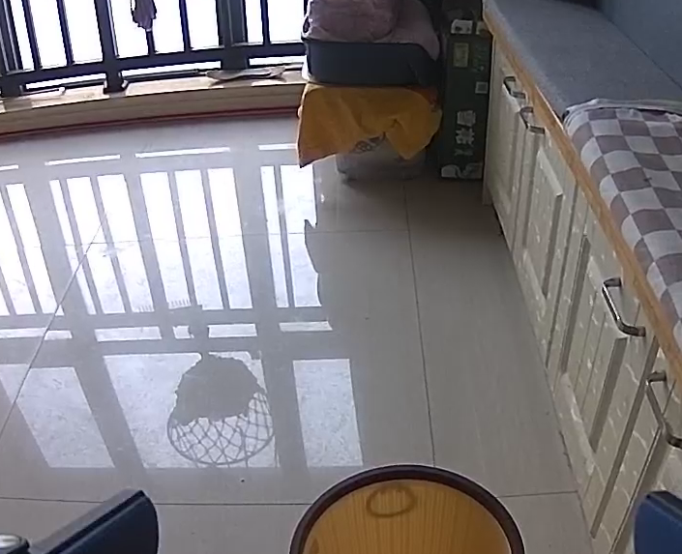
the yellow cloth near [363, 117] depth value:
5.7 ft
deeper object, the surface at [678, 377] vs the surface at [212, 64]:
the surface at [212, 64]
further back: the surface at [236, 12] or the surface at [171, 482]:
the surface at [236, 12]
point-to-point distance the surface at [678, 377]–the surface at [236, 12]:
6.8 ft
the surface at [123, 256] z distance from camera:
5.6 ft
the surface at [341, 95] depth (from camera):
5.8 ft
